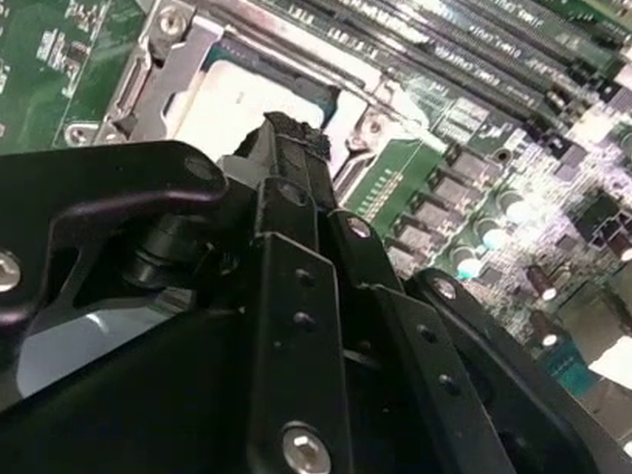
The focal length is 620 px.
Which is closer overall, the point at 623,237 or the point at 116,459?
the point at 116,459

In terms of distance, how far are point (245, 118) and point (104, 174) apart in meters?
0.099

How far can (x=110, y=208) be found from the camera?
8.8cm

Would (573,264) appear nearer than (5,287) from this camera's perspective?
No

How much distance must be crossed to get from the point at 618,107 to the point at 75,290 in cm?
15.6

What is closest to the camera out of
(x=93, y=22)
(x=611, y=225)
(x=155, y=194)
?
(x=155, y=194)

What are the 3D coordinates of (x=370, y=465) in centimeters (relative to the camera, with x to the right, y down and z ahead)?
(0.6, 2.7, 7.7)

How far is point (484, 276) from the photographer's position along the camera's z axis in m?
0.233

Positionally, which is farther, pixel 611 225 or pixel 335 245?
pixel 611 225

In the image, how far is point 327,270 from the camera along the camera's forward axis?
9.9cm

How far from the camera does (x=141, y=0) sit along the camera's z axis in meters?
0.170

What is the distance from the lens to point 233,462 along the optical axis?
6.3cm

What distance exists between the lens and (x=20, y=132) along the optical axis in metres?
0.193

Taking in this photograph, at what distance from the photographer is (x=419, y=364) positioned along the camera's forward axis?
8.8 cm

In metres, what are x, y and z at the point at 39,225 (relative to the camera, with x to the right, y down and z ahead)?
(-0.035, -0.001, 0.075)

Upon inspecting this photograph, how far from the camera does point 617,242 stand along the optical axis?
219mm

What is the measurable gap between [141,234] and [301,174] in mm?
44

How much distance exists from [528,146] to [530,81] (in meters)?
0.024

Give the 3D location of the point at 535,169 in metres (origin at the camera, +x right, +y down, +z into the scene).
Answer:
(0.071, -0.023, 0.210)

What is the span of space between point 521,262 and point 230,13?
0.135m

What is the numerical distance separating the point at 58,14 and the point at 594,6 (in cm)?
15.6

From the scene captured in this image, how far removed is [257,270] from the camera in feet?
0.297

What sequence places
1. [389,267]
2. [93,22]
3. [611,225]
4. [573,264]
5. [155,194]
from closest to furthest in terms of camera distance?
[155,194] < [389,267] < [93,22] < [611,225] < [573,264]
